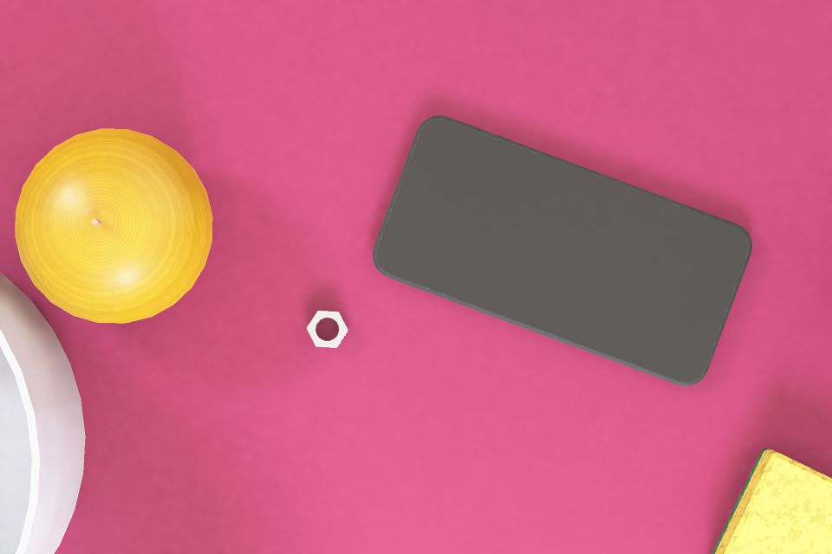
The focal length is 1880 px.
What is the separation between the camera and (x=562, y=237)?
839 mm

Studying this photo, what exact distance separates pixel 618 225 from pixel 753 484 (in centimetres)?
12.9

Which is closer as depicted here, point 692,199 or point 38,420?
point 38,420

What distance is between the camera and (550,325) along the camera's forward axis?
2.752 ft

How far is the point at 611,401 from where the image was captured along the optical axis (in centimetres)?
84.7

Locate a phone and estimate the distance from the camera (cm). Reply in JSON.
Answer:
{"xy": [562, 250], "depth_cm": 83.9}

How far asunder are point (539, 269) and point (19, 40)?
25.7 cm

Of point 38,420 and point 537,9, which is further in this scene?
point 537,9

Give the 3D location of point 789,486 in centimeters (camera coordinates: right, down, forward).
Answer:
(16.3, 9.2, 81.8)

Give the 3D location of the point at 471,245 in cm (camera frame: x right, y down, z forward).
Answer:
(2.5, -1.4, 83.9)

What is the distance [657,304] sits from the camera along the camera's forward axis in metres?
0.839

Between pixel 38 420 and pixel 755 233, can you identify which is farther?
pixel 755 233

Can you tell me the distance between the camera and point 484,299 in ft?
2.753

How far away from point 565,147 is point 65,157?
8.80 inches

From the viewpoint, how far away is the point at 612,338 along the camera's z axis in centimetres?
83.9

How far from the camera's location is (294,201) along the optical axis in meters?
0.848

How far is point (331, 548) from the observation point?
2.778ft

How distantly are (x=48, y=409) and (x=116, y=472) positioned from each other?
0.302 ft
